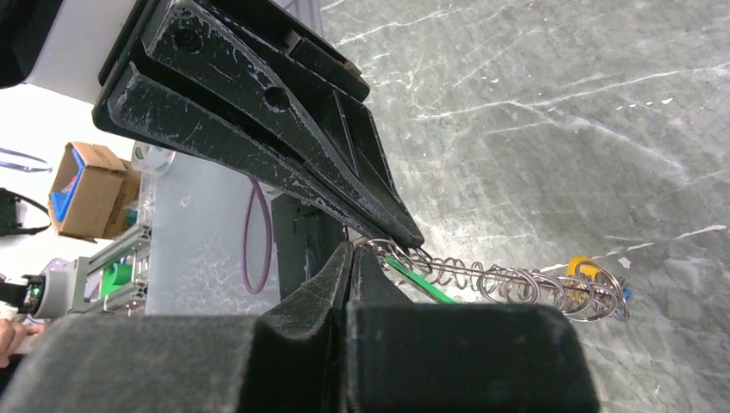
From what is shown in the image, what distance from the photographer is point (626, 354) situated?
263 millimetres

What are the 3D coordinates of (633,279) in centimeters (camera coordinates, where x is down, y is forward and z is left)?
(5.4, 27.1, -19.1)

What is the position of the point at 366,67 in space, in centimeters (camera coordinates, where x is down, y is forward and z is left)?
(-18.3, 49.6, 0.7)

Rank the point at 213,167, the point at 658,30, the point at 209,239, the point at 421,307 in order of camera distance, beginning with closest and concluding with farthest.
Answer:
the point at 421,307, the point at 658,30, the point at 209,239, the point at 213,167

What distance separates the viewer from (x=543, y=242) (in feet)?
1.030

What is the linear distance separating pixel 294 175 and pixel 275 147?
0.013 metres

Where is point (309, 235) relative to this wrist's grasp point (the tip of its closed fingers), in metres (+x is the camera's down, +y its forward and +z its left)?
(0.020, 0.328, 0.074)

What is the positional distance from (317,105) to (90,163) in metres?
1.023

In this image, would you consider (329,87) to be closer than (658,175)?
Yes

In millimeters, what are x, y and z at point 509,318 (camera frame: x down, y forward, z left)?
(10, 33, -12)

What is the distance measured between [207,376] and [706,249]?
0.327 meters

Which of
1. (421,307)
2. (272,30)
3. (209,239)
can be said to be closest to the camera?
(421,307)

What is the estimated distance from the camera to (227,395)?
0.029 metres

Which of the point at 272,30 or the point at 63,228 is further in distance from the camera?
the point at 63,228

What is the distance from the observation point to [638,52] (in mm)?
304

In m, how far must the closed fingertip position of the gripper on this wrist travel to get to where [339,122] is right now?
0.059

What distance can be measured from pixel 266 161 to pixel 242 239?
455mm

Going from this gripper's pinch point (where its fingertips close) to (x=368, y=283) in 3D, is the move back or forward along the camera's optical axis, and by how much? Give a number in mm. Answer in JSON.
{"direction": "back", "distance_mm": 51}

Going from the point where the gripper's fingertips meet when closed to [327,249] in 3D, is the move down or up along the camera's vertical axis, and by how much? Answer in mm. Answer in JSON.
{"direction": "down", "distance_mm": 36}

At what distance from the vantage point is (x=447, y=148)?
1.286 ft

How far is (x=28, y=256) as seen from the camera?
2065 millimetres

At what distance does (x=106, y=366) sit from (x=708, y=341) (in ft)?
1.076

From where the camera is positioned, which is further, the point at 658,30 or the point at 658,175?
the point at 658,30

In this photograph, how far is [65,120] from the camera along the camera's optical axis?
92.40 inches

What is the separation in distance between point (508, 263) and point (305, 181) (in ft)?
0.787

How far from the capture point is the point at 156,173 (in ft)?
2.607

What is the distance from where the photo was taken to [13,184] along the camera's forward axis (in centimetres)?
212.6
